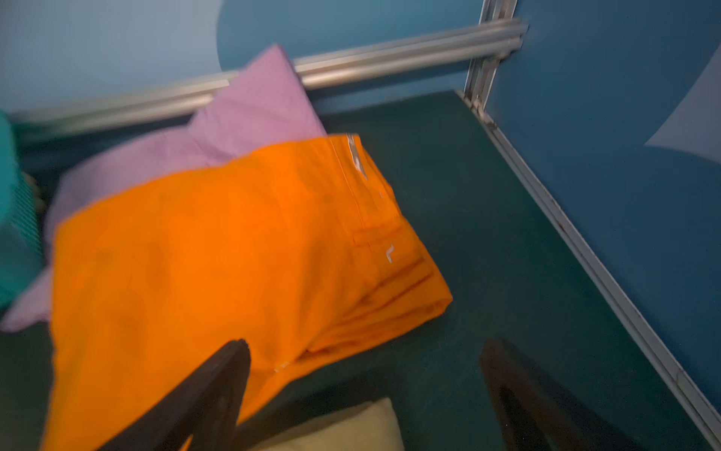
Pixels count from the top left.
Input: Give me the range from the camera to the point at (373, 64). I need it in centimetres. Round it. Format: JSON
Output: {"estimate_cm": 36}
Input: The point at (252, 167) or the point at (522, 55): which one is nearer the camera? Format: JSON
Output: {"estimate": "point at (252, 167)"}
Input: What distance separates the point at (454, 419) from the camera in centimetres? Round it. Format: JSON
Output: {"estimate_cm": 20}
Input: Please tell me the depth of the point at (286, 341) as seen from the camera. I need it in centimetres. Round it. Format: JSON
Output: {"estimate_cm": 19}
